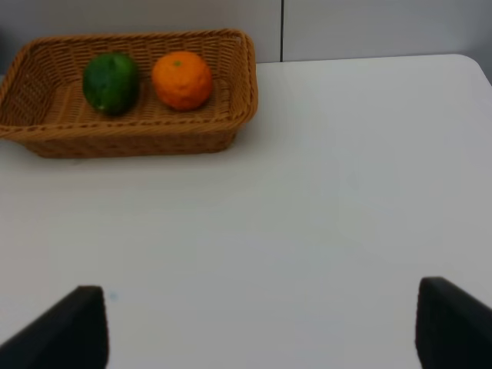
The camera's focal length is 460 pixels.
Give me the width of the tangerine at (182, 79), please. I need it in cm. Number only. 7.3
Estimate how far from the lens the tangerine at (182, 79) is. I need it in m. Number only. 0.550
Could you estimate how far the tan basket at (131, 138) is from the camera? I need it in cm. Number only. 50.7
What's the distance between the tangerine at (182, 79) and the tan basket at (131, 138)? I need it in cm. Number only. 9.9
